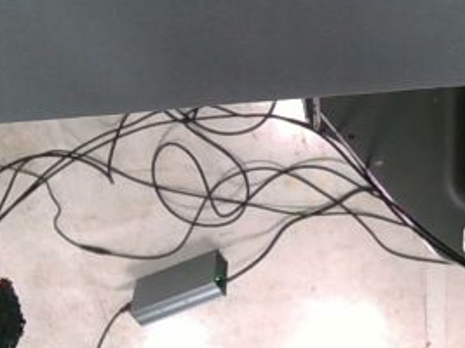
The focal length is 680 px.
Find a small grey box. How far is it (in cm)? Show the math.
Pixel: (194, 281)
Edges: (130, 305), (225, 270)
Apparent size = √((225 - 130)² + (305 - 270)²) = 101 px
Physical size ≈ 23.2 cm
Depth = focal length × physical size / apparent size = 680 × 23.2 / 101 = 156.2 cm
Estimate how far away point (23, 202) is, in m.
1.434
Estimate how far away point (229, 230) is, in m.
1.489
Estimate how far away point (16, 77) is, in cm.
22.5
